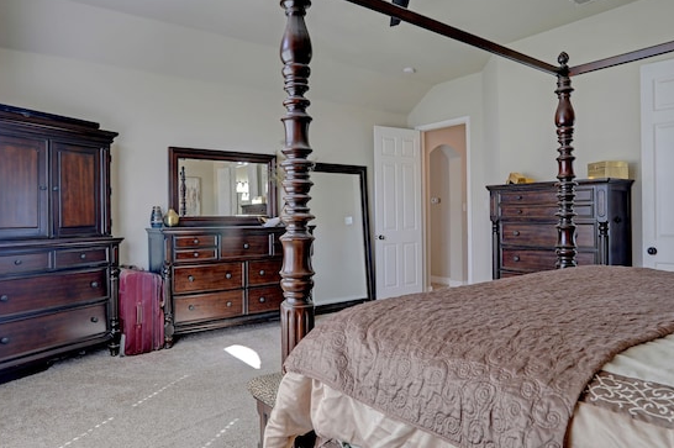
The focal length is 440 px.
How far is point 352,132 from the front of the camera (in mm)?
5688

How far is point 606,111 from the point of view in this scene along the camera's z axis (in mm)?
4012

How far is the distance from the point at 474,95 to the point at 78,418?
16.4 ft

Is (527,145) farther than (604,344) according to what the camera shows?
Yes

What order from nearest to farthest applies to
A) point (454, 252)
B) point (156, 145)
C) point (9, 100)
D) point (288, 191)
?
point (288, 191) → point (9, 100) → point (156, 145) → point (454, 252)

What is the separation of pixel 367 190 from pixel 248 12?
107 inches

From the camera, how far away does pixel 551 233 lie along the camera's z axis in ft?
12.2

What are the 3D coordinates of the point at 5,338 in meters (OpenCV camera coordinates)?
(-2.18, 0.76, 2.87)

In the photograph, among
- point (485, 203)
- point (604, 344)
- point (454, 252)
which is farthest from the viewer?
point (454, 252)

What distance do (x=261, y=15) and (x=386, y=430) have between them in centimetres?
363

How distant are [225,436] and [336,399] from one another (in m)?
1.40

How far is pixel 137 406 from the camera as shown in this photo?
101 inches

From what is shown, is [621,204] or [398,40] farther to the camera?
[398,40]

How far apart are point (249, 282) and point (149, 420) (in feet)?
6.42

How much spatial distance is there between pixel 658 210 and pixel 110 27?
15.2 feet

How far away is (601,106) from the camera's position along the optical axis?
4.04m

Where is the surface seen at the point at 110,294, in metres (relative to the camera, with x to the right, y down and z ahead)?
(-1.82, 0.57, 3.53)

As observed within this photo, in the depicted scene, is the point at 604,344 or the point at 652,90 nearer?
the point at 604,344

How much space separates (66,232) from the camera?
3297 millimetres

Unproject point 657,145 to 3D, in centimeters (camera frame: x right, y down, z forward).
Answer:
(247, -61, 350)

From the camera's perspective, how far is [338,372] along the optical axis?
1.12 meters

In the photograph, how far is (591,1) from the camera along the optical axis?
3.75m

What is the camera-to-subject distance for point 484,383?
0.85 metres
